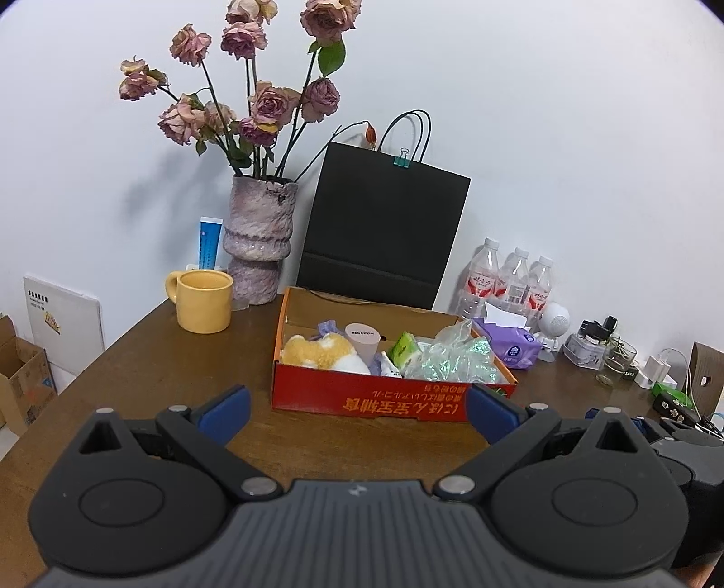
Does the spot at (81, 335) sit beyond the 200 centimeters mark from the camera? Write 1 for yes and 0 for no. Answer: 0
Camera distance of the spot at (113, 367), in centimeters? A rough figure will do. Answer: 36 centimeters
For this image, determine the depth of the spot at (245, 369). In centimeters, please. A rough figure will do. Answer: 45 centimeters
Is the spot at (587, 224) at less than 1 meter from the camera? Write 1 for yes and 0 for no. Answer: 1
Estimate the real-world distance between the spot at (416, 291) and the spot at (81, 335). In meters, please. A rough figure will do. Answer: 1.00 meters
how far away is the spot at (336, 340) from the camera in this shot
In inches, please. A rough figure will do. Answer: 18 inches
